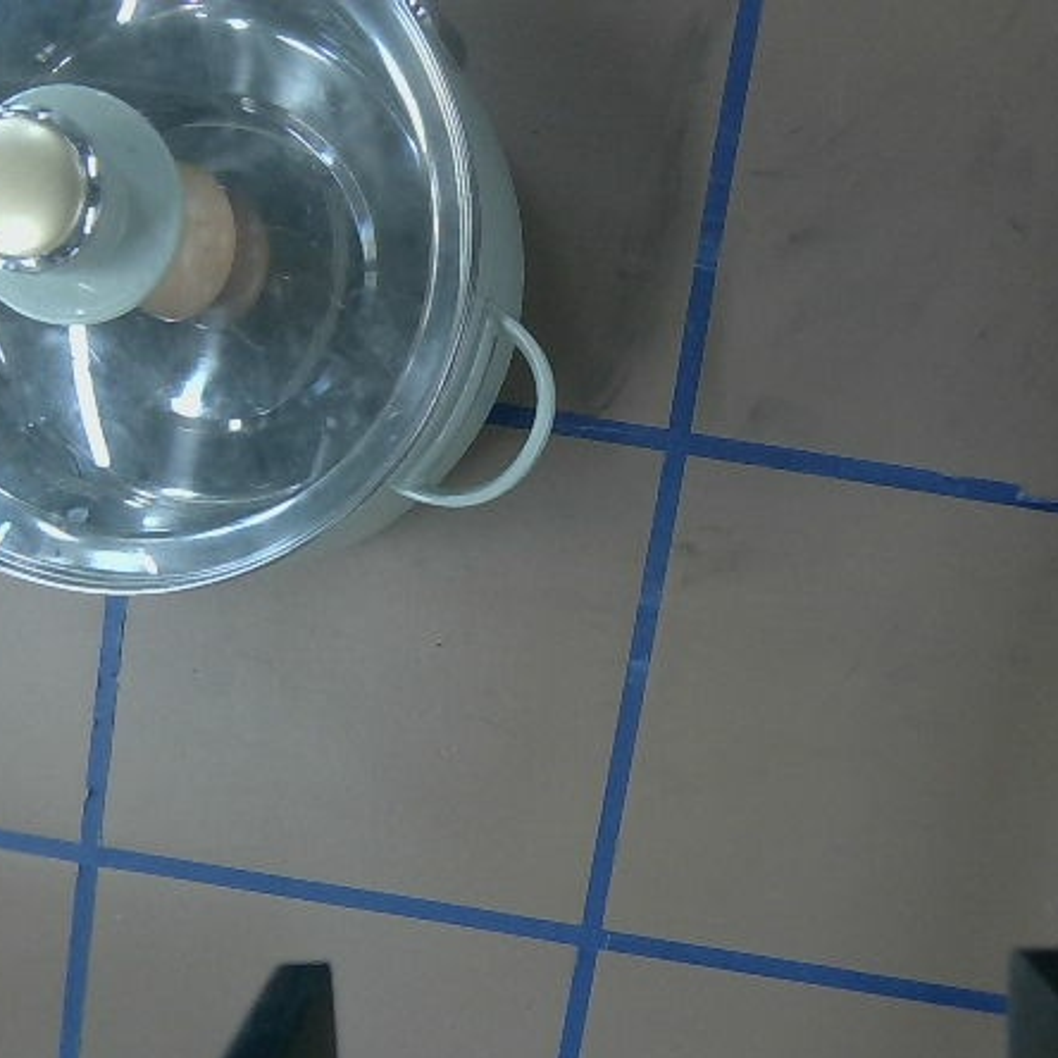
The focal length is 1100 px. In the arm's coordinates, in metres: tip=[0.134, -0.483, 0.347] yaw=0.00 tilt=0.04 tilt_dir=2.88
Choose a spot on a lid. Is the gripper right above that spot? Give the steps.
Lid: at (141, 249)
Going straight down, the gripper lands at: (639, 636)
Offset right in the image ≈ -0.144 m
Offset up in the image ≈ 0.142 m
Image right, in the arm's axes = (cos(yaw), sin(yaw)) = (cos(0.00), sin(0.00)) = (1.000, 0.000)
Image up, in the arm's axes = (-sin(yaw), cos(yaw)) = (0.000, 1.000)
Move = offset right × image right + offset up × image up = -0.144 × (1.000, 0.000) + 0.142 × (0.000, 1.000) = (-0.144, 0.142) m
Goal = tip + move = (0.134, -0.483) + (-0.144, 0.142) = (-0.010, -0.341) m
Distance to move = √((-0.144)² + 0.142²) = 0.202 m
Lined up (within 0.02 m)? 0.202 ≥ 0.02, so no
